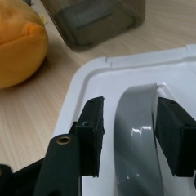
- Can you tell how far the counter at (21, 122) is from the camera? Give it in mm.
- 199 mm
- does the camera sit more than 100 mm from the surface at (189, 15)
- yes
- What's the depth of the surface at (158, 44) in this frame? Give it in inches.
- 9 in
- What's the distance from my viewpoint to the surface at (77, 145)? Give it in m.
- 0.07 m
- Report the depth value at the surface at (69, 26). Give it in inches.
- 9 in
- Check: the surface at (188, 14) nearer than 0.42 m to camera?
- yes
